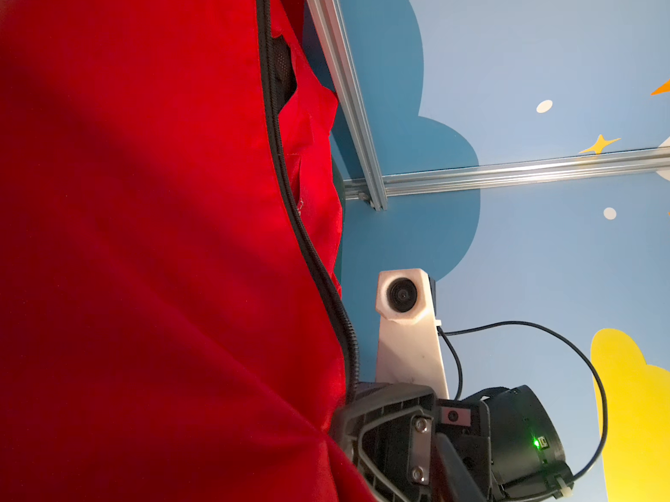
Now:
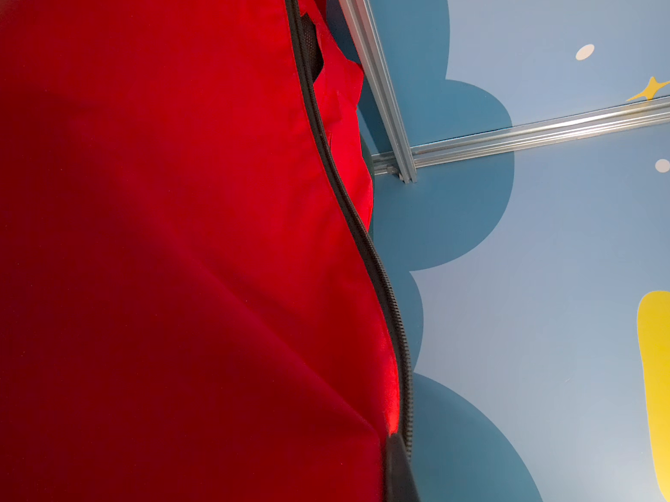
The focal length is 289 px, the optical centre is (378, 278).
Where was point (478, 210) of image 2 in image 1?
[446, 242]
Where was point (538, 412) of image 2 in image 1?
hidden
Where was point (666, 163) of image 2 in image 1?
[612, 211]
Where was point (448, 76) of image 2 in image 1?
[420, 113]
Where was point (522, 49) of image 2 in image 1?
[489, 96]
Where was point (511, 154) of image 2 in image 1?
[477, 191]
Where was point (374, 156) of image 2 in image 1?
[346, 181]
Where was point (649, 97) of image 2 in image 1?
[597, 152]
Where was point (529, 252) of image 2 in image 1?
[492, 286]
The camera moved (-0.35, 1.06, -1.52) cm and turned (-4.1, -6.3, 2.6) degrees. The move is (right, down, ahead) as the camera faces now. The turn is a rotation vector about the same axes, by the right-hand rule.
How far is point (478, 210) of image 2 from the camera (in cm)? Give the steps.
Match in image 1: (446, 242)
Lens distortion: small
With the camera's turn undone = (446, 242) rotated by (4.1, 6.3, -2.6) degrees = (479, 215)
Shift in y = 215 - 210 = 5 px, too small to triangulate
Depth ~ 63.8 cm
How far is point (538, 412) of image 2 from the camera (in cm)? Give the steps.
Match in image 1: hidden, so can't triangulate
Depth ~ 55.9 cm
